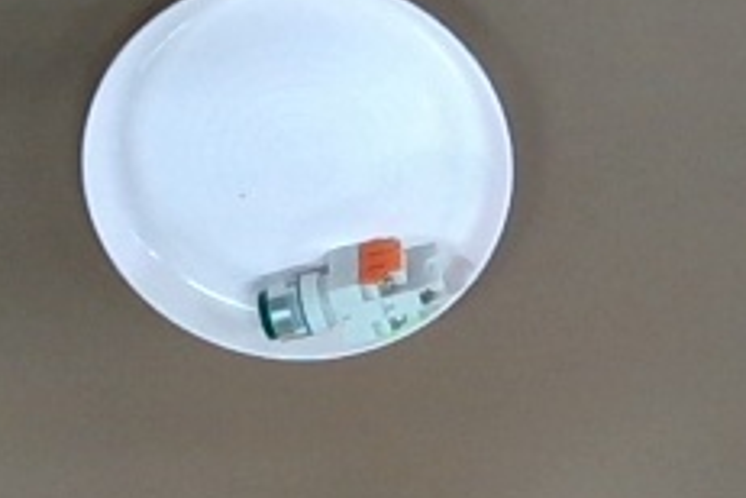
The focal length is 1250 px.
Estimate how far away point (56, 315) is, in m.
0.582
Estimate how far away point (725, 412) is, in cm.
61.8
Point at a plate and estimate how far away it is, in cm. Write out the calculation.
Location: (285, 121)
Edge pixels: (82, 164), (511, 164)
Span in pixels = 511 - 82 = 429 px
Actual span ≈ 18.4 cm
Depth = focal length × actual span / span in pixels = 1250 × 18.4 / 429 = 53.6 cm
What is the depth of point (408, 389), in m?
0.605
